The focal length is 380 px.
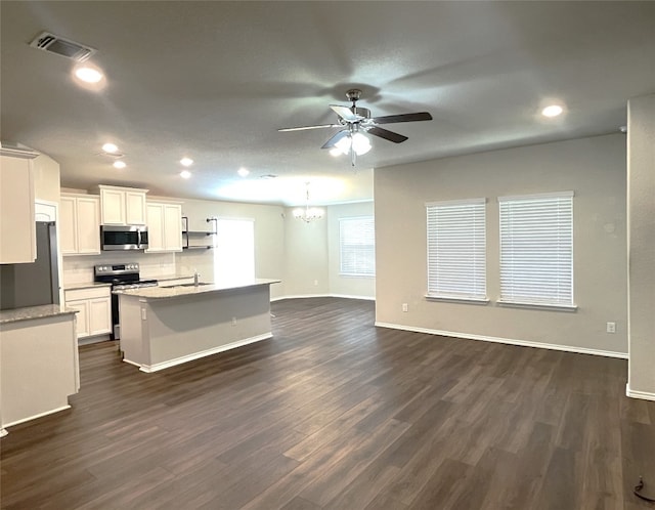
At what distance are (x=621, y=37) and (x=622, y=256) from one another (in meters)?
3.15

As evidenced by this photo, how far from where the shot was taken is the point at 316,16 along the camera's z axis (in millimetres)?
2039

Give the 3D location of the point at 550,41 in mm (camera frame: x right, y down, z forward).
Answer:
(1401, -1343, 2373)

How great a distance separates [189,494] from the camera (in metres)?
2.27

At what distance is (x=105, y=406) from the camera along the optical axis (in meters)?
3.56

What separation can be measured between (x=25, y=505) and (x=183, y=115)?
10.1ft

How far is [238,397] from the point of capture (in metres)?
3.69

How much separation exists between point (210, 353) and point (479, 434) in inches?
140

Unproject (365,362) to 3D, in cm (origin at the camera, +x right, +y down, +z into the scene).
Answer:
(48, 133, 469)

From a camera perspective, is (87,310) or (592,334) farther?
(87,310)

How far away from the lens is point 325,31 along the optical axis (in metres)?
2.18

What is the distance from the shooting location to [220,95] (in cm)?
307

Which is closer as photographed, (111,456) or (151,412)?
(111,456)

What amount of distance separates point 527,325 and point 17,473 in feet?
18.3

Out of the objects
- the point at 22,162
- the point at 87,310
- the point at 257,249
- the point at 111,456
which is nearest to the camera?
the point at 111,456

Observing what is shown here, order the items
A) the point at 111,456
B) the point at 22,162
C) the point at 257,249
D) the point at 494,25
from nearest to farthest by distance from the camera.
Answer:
the point at 494,25 → the point at 111,456 → the point at 22,162 → the point at 257,249

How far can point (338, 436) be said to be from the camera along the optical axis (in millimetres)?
2916

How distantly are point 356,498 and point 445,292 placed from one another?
414cm

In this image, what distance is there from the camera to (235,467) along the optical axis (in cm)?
254

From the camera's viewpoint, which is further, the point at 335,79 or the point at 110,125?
the point at 110,125

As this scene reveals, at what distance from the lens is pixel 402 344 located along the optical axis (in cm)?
543

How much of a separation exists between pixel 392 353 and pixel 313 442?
2379 millimetres

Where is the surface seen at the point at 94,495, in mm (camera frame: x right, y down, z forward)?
(-1406, 1449, 2277)
